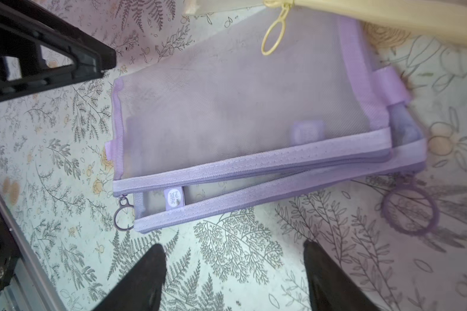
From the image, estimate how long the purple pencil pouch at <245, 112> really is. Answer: 27.5 centimetres.
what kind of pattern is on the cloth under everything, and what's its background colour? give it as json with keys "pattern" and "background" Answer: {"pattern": "leafy sprigs and flowers", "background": "whitish"}
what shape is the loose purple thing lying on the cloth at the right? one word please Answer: ring
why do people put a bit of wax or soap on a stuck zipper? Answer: to help it slide more smoothly
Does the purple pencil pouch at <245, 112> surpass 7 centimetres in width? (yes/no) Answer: Yes.
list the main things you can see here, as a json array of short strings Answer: ["translucent pouch with purple edges", "purple ring", "yellow loop", "patterned cloth", "black gripper parts"]
